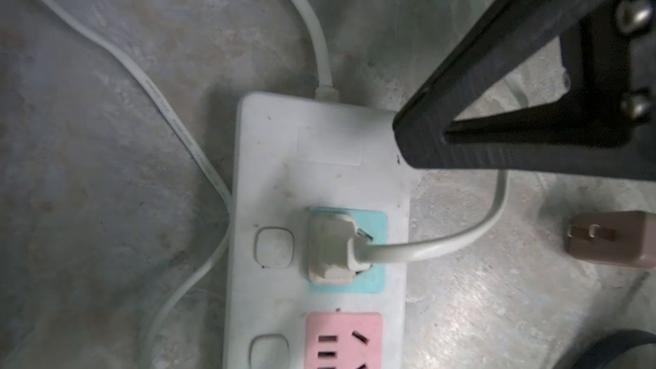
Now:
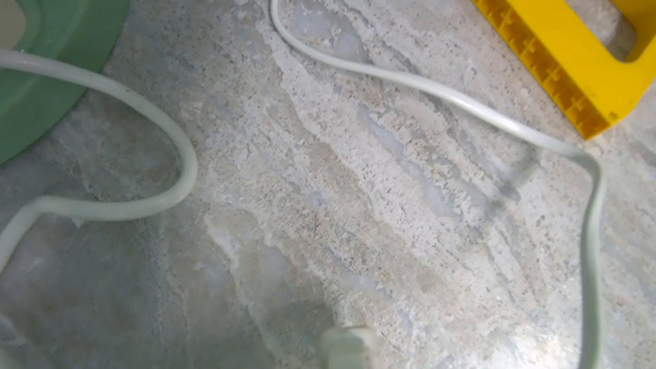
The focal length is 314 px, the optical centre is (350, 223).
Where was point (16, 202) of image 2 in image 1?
out of view
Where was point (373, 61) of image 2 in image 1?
out of view
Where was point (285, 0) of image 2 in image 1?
out of view
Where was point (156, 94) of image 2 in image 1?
out of view
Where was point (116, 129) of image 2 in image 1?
out of view
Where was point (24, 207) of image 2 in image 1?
out of view
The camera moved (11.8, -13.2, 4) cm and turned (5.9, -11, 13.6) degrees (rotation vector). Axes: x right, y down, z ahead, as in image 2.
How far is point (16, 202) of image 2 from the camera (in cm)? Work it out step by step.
In image 1: out of view, so can't triangulate
Depth by eye ≈ 14.2 cm
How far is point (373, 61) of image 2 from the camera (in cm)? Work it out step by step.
In image 1: out of view, so can't triangulate
Depth by eye ≈ 15.2 cm
